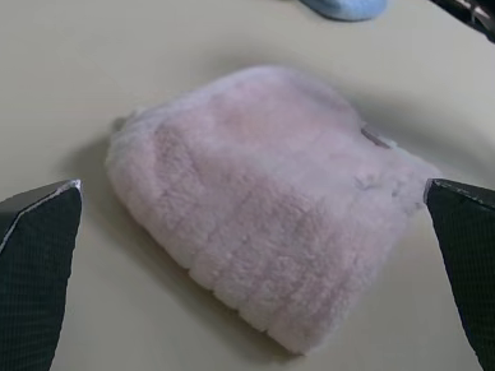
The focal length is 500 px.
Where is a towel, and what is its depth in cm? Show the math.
Position in the image: (254, 176)
Edges: (162, 105), (377, 273)
Size in the image = sqrt((377 - 162)^2 + (273 - 105)^2) = 273 px
Actual size: about 11.4 cm
Depth = focal length * actual size / size in the image = 500 * 11.4 / 273 = 20.9 cm
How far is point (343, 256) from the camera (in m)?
0.184
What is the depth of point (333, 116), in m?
0.285
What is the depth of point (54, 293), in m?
0.086
